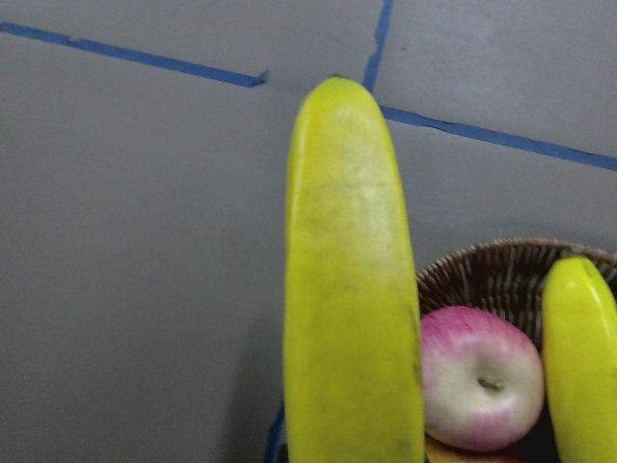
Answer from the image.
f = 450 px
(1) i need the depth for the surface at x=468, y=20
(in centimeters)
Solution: Roughly 36.6 cm.
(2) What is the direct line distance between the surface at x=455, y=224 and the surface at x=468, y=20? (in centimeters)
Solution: Looks like 17.1 cm.
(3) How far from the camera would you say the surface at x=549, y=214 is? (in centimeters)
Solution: Looks like 33.5 cm.
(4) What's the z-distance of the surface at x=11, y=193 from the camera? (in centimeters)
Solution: Close to 38.3 cm.
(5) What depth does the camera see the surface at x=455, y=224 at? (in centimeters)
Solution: The surface at x=455, y=224 sits about 34.1 cm away.
